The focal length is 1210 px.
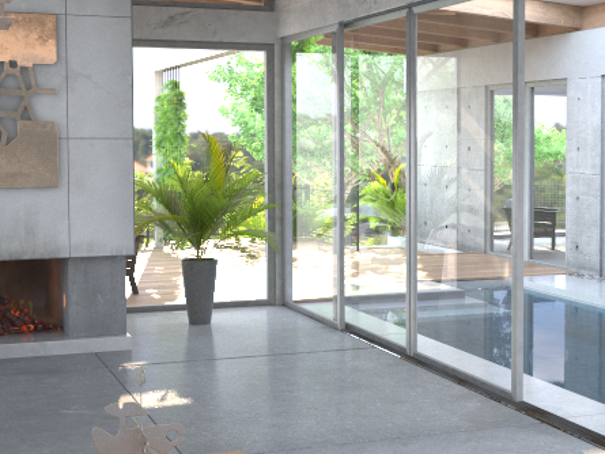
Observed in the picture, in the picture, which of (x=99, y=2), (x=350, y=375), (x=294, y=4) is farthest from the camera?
(x=294, y=4)

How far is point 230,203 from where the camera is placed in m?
10.6

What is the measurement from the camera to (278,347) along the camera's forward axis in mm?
10044

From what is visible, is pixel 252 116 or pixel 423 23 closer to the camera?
pixel 423 23

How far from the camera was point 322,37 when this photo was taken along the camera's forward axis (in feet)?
36.5

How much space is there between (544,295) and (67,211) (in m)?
5.90

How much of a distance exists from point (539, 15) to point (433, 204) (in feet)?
21.4

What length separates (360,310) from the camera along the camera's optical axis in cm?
1059

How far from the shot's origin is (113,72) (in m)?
9.87

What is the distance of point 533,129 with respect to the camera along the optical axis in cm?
1619

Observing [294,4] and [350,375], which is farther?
[294,4]

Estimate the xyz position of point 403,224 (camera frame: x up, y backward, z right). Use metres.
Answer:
(0.02, -9.58, 0.80)

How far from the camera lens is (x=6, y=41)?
958 centimetres

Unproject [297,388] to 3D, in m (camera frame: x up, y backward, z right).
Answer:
(-1.11, -8.40, -0.03)

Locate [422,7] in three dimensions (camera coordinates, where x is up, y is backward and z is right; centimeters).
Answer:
(166, -907, 90)

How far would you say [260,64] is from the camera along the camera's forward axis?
12422mm

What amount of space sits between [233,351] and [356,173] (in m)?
1.93

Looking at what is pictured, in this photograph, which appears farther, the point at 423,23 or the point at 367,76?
the point at 367,76

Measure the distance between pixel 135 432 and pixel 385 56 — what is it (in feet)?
18.9

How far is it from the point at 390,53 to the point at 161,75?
3187mm

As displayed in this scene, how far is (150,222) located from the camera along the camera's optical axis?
1107 centimetres

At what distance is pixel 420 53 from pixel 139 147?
3927 millimetres

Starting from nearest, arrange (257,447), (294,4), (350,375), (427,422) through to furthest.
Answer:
(257,447)
(427,422)
(350,375)
(294,4)
